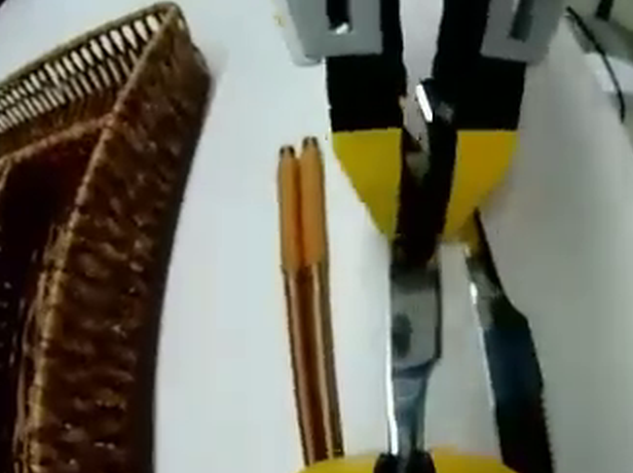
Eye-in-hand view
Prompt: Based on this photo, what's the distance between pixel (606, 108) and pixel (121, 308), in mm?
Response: 238mm

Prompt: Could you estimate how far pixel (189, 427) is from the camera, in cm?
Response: 13.4cm

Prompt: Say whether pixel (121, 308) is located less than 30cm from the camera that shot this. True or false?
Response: True

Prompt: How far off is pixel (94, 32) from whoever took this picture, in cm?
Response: 21.0cm

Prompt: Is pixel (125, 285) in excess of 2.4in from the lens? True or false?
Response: True

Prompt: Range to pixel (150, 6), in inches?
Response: 7.9in

